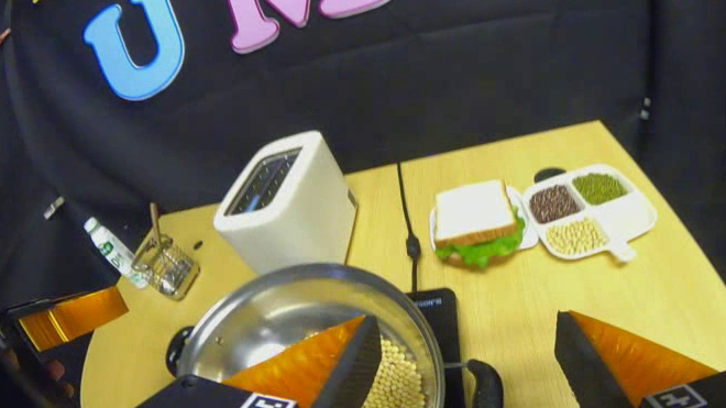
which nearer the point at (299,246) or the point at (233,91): The point at (299,246)
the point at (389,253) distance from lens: 0.50 meters
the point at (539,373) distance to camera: 0.27 meters
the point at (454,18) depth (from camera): 0.61 meters
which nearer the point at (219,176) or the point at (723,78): The point at (723,78)
